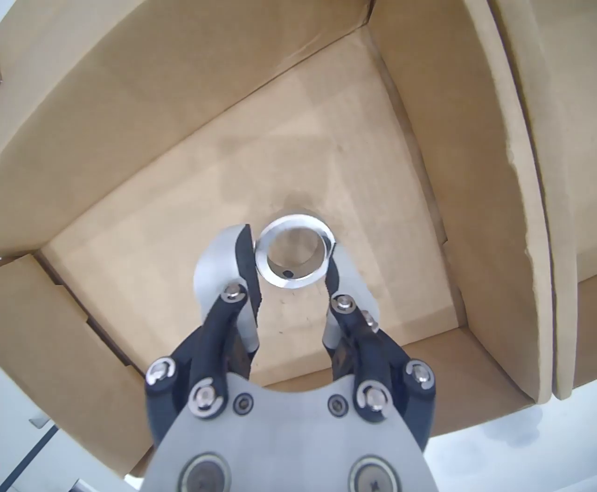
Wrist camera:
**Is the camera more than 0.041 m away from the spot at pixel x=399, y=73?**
yes

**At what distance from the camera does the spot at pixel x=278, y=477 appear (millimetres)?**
46 mm

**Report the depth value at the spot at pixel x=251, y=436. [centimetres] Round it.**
5 cm

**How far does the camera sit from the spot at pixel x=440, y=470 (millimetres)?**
222 mm

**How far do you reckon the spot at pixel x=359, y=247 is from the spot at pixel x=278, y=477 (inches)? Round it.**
5 in

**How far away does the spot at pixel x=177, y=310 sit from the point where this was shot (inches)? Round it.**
7 in

